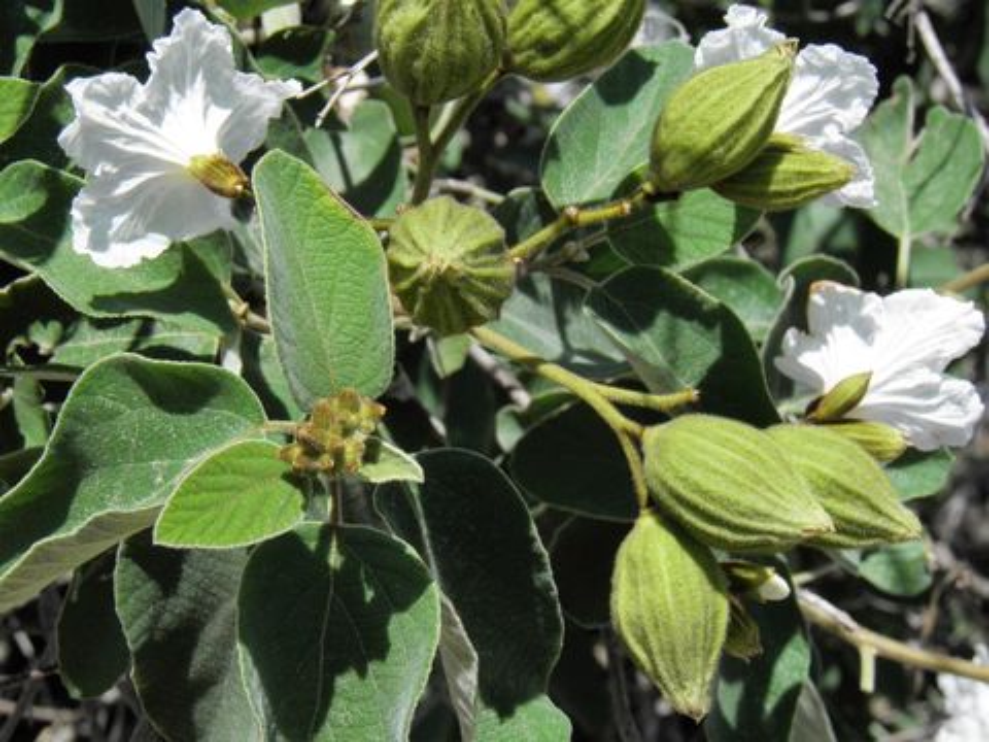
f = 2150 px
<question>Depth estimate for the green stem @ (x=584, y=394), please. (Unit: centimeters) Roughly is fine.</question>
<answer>36</answer>
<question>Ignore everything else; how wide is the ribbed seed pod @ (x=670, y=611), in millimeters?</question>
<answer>18</answer>
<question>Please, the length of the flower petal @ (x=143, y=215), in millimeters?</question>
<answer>26</answer>
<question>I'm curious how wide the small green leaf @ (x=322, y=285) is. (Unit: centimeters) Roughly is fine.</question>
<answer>2</answer>
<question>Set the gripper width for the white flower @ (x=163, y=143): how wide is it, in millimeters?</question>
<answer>43</answer>
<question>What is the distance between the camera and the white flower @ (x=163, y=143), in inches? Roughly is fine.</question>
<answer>14</answer>
